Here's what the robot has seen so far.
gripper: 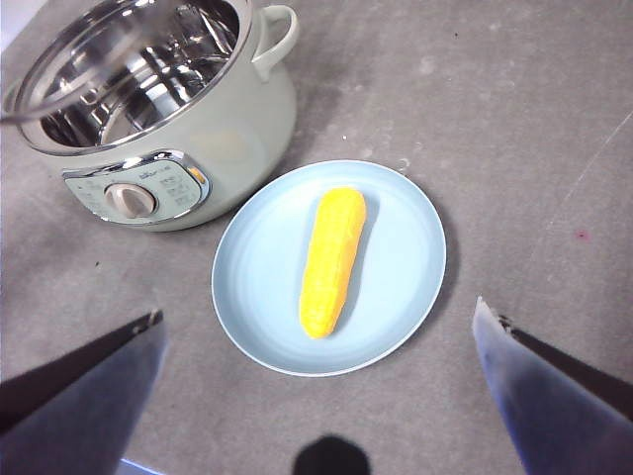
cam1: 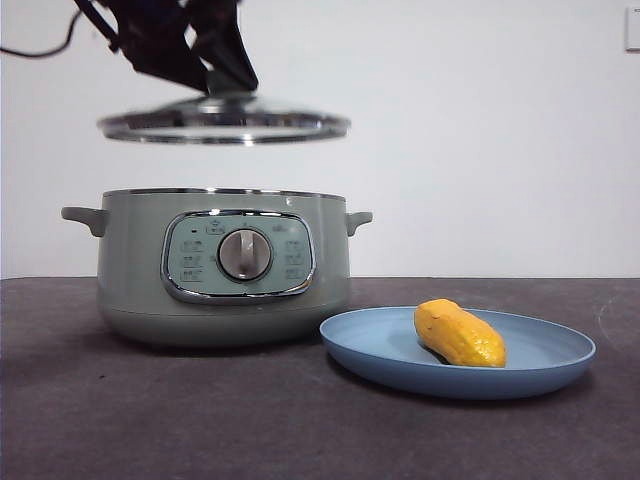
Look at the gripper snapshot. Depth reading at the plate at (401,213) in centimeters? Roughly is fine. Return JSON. {"result_cm": 39}
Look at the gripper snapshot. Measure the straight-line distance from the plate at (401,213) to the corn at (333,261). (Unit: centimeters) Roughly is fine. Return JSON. {"result_cm": 8}
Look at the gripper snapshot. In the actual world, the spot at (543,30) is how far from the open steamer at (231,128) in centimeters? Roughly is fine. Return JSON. {"result_cm": 34}
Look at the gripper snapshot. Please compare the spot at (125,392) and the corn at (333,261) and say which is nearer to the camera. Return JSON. {"result": "spot at (125,392)"}
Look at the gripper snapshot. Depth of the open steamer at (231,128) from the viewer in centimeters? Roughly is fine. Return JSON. {"result_cm": 37}
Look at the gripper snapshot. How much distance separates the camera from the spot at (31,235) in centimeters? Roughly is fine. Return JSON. {"result_cm": 51}
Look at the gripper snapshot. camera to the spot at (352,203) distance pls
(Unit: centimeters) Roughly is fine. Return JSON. {"result_cm": 37}
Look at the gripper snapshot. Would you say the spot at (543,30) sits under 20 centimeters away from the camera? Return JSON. {"result": false}
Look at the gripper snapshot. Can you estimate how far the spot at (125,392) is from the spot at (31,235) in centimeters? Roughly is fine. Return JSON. {"result_cm": 50}
